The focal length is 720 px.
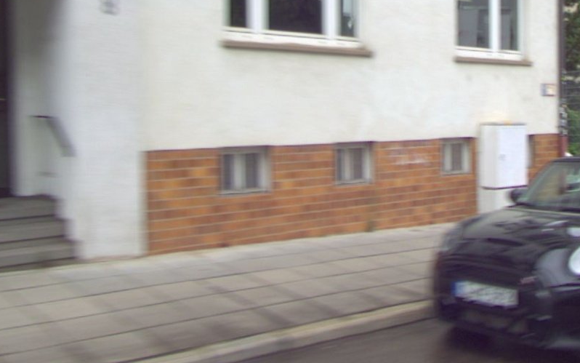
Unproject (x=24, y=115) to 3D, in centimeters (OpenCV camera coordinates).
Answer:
(-288, -70, 808)

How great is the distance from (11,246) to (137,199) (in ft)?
4.10

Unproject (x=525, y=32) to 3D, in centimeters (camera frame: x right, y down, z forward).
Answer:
(394, -238, 1167)

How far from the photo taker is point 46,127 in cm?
808

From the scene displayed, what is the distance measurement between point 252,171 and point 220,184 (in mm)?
918

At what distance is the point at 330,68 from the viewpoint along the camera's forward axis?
30.1ft

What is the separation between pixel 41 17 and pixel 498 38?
27.1 ft

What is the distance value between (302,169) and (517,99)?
14.7 feet

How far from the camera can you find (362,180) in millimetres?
9773

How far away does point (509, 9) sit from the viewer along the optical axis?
41.4 feet

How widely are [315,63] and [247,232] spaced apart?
86.5 inches

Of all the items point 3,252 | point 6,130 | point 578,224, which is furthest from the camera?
point 6,130

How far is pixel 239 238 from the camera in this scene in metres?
8.47

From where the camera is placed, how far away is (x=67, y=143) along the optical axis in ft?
24.1

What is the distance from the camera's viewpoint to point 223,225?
8312 mm

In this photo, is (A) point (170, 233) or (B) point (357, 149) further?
(B) point (357, 149)

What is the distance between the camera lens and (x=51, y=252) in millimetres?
7153

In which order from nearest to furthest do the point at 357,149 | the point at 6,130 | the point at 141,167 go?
the point at 141,167, the point at 6,130, the point at 357,149

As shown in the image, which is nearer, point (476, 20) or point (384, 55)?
point (384, 55)

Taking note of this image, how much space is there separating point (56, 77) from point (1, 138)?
1.05 meters

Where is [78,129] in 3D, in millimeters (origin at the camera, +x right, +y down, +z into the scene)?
(-2070, -504, 7279)

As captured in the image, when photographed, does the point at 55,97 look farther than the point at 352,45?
No

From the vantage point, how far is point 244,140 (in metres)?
8.42
